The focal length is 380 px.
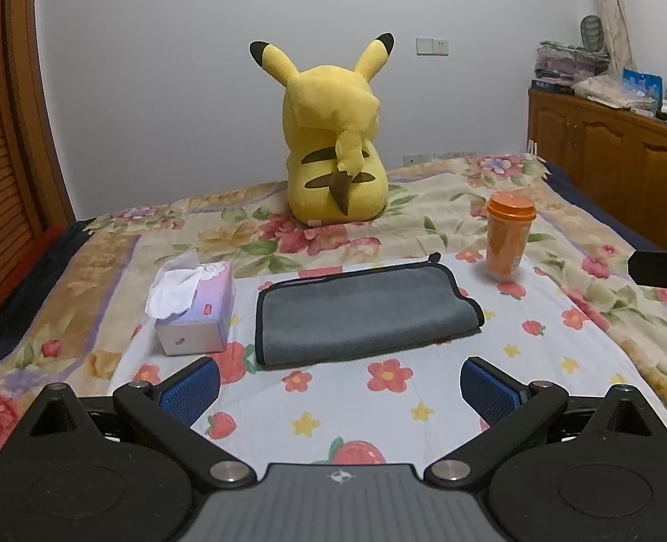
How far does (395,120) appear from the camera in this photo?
173.6 cm

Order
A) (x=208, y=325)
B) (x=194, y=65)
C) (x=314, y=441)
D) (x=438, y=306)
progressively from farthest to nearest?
(x=194, y=65) → (x=438, y=306) → (x=208, y=325) → (x=314, y=441)

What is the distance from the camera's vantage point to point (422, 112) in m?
1.731

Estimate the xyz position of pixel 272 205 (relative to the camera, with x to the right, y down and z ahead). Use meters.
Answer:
(-0.160, -0.172, 0.960)

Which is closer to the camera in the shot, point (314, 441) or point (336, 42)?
point (314, 441)

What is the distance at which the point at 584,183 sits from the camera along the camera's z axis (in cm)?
144.2

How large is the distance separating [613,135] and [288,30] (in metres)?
1.501

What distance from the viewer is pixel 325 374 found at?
1.430ft

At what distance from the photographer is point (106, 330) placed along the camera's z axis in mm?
541

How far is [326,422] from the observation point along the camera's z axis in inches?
14.72

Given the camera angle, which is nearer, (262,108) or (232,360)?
(232,360)

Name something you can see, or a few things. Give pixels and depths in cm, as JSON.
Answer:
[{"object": "grey towel", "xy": [365, 313], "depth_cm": 51.1}, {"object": "orange lidded cup", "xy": [508, 238], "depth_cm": 52.8}, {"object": "wooden cabinet", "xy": [642, 162], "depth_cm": 104.7}, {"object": "yellow plush toy", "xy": [335, 147], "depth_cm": 77.2}, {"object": "tissue box", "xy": [194, 308], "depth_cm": 46.7}]

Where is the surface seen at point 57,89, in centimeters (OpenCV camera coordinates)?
(-139.6, -91.3, 133.0)

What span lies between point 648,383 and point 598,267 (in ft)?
1.078

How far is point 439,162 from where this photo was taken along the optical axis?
1.108 metres

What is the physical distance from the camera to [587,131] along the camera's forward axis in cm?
133.6

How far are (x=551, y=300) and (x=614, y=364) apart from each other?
0.158m

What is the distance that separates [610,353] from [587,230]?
0.461m
